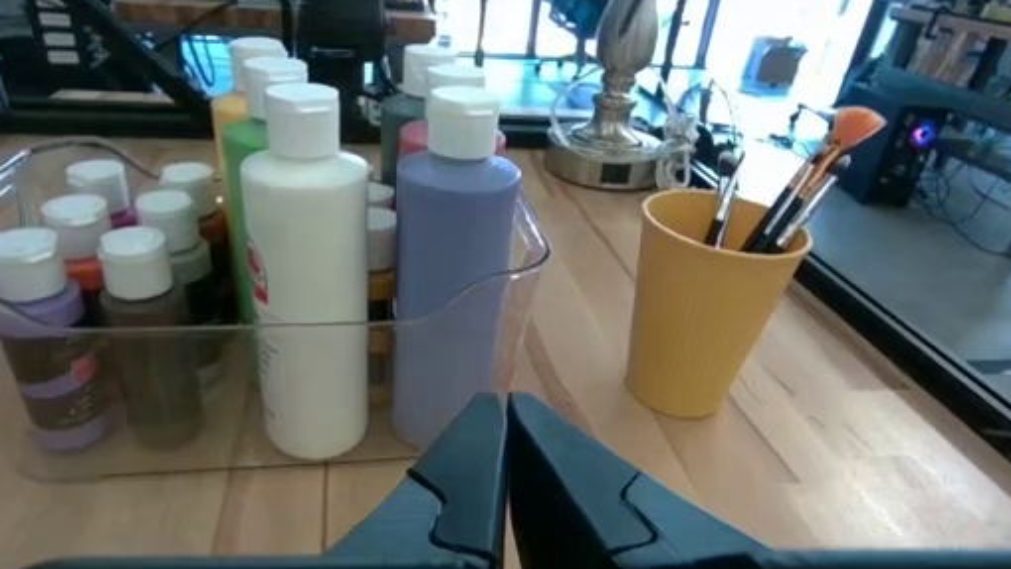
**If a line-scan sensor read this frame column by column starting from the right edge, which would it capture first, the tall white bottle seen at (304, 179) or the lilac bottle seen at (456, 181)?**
The lilac bottle.

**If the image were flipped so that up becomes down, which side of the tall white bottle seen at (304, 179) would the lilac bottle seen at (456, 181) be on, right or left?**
Right.

